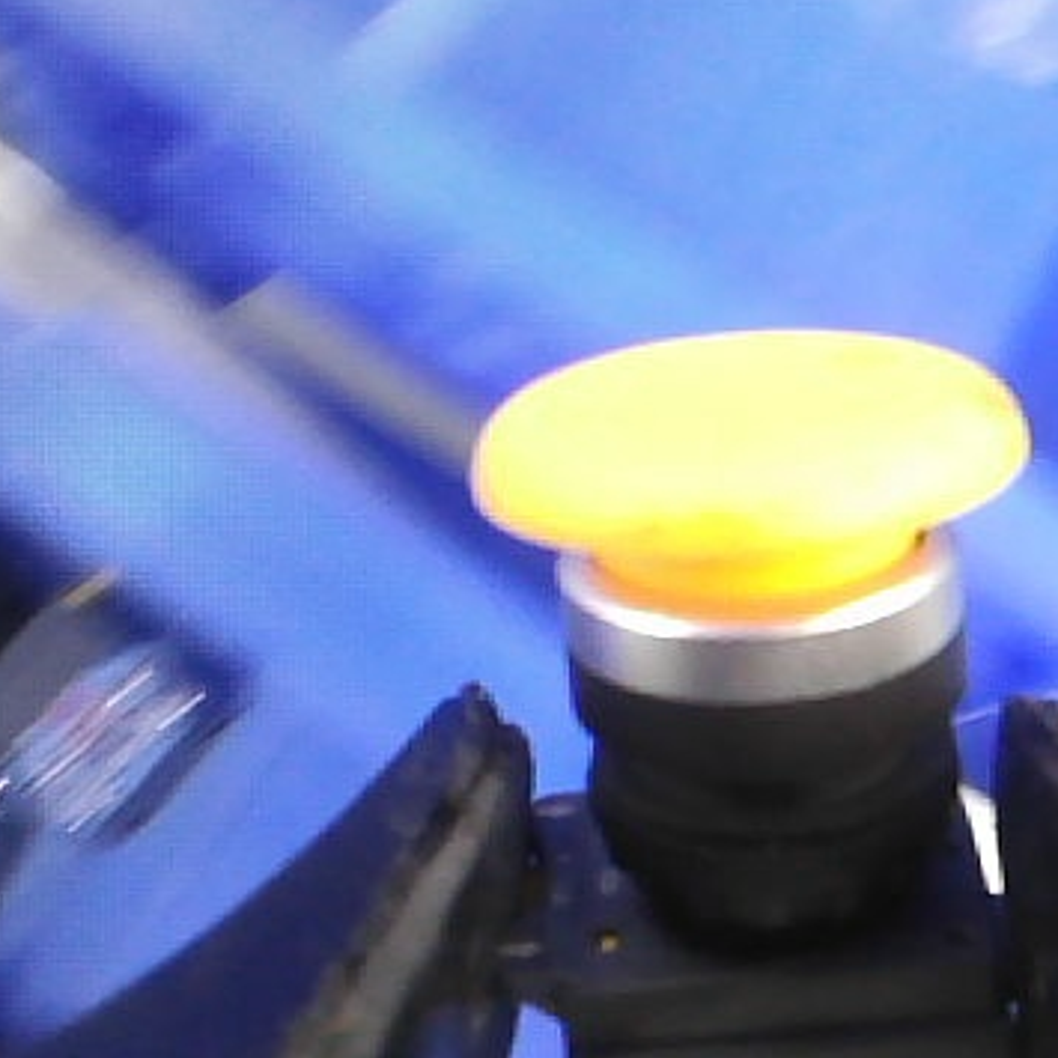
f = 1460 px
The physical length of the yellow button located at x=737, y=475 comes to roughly 35mm.
